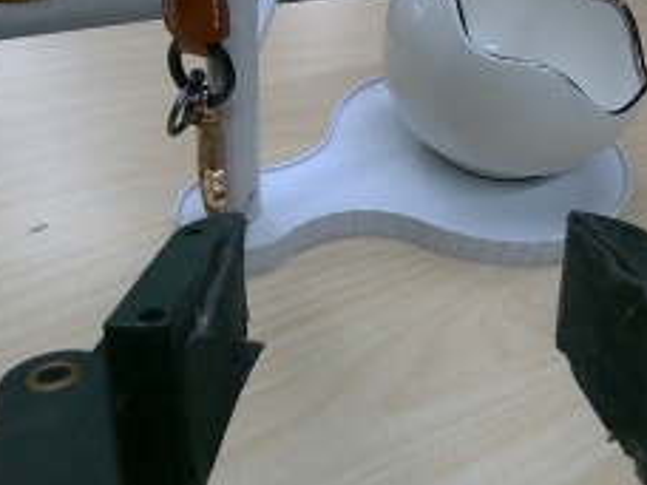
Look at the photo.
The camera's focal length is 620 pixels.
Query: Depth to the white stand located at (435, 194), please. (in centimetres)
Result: 30.2 centimeters
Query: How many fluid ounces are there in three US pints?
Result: There are 48 US fluid ounces in three US pints.
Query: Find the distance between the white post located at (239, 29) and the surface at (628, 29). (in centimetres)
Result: 21.5 centimeters
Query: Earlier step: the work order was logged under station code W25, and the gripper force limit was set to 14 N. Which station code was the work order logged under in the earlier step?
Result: The work order was logged under station code W25.
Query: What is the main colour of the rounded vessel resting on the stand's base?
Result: White, with a dark rim
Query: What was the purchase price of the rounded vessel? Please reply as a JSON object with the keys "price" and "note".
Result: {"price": null, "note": "The price cannot be determined from the photo."}
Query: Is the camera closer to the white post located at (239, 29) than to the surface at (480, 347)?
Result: yes
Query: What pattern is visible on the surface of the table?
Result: The table surface displays a light wood-grain pattern.
